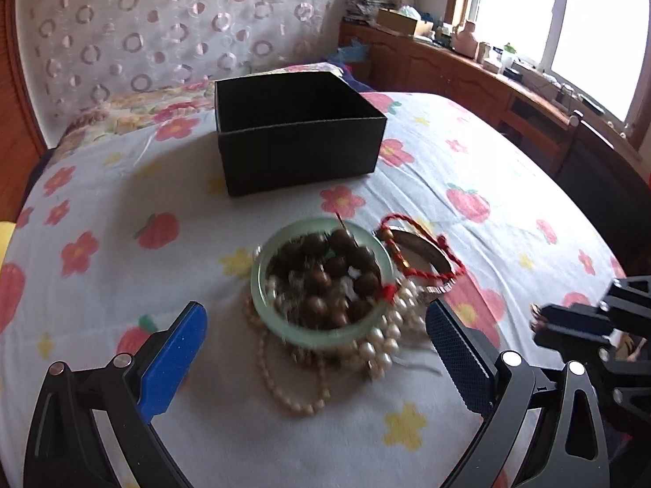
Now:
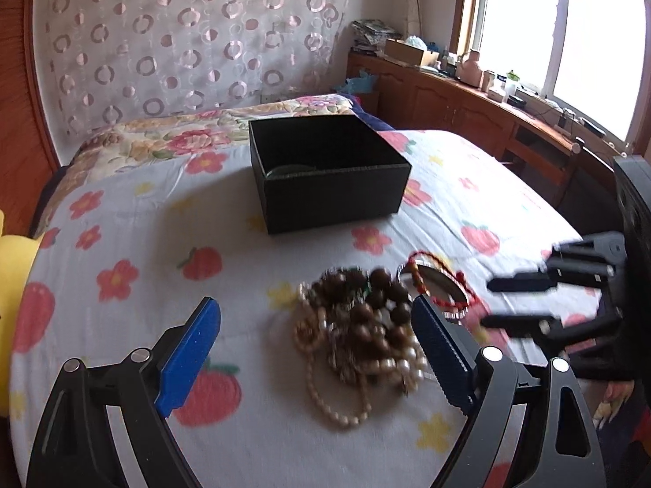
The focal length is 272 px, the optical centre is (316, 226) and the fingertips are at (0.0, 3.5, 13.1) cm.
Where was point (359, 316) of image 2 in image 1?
[316, 285]
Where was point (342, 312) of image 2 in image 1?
[296, 281]
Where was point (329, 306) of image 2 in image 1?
[284, 274]
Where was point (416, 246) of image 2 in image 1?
[393, 209]
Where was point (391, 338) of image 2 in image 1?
[353, 313]
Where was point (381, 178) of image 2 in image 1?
[351, 131]
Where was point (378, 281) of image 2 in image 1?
[337, 244]
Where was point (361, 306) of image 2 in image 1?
[318, 274]
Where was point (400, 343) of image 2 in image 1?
[363, 320]
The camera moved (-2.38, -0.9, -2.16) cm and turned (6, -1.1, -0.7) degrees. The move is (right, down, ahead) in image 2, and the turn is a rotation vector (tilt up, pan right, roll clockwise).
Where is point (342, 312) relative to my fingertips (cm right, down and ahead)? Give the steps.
Same point in image 1: (296, 281)
Lens distortion: small
With the camera's turn undone = (296, 281) rotated by (-6, 1.1, 0.7) degrees = (300, 311)
Shift in x = 300 - 342 = -42 px
Pixels from centre = 300 - 316 = -16 px
Depth = (focal length * move right - pixels from centre * move ahead) / shift = (272 * (-2.38) - (-16) * (-2.16)) / (-42) = (-647.36 - 34.56) / (-42) = -681.92 / (-42) = 16.2 cm
Right of the camera ≈ 1.6 cm
Down from the camera ≈ 5.4 cm
Offset = (right, down, depth) - fingertips = (1.6, 5.4, 16.2) - (0.0, 3.5, 13.1) = (1.6, 1.9, 3.1) cm
Between the fingers? no
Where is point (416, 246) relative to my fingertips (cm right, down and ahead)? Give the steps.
Same point in image 1: (393, 209)
Lens distortion: too large to triangulate
Estimated depth ≈ 23.1 cm
Right of the camera ≈ 8.9 cm
Down from the camera ≈ 1.9 cm
Offset = (right, down, depth) - fingertips = (8.9, 1.9, 23.1) - (0.0, 3.5, 13.1) = (8.9, -1.6, 10.0) cm
Between the fingers? no
